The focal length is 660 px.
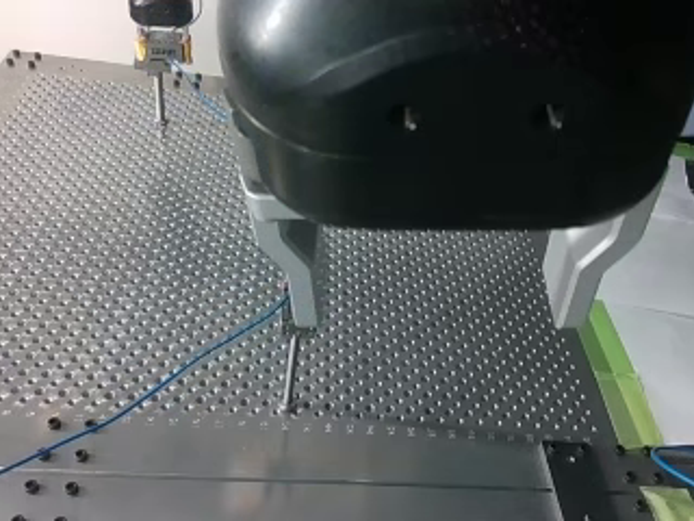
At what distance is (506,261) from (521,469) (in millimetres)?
305

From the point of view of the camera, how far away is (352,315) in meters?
0.730

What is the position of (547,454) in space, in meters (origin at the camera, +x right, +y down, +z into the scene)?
(0.193, 0.187, 0.619)

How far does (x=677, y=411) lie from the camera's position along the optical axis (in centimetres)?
68.7

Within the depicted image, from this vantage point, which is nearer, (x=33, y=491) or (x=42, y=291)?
(x=33, y=491)

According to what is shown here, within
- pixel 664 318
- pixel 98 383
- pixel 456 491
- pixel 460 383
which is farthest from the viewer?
pixel 664 318

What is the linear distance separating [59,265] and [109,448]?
243mm

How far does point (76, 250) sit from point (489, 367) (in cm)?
47.0

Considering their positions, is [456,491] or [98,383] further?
[98,383]

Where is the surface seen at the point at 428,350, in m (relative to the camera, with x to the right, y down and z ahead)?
(0.088, 0.097, 0.706)

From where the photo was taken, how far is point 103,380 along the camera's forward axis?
62.6cm

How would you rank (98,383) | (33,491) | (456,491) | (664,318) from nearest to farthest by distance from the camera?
(33,491) → (456,491) → (98,383) → (664,318)

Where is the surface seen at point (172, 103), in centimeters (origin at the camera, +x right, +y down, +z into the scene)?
(-25.9, -23.4, 101.4)

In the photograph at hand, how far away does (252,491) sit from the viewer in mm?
559

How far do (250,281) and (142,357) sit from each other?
0.151 m

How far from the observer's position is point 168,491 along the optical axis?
21.69 inches

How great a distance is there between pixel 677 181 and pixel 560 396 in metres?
0.599

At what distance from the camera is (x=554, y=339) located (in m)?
0.742

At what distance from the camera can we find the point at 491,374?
69.0 cm

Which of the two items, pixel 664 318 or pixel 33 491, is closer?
pixel 33 491

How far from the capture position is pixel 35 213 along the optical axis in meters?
0.788

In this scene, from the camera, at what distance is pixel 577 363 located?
71.9cm

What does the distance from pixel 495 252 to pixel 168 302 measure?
0.411 metres
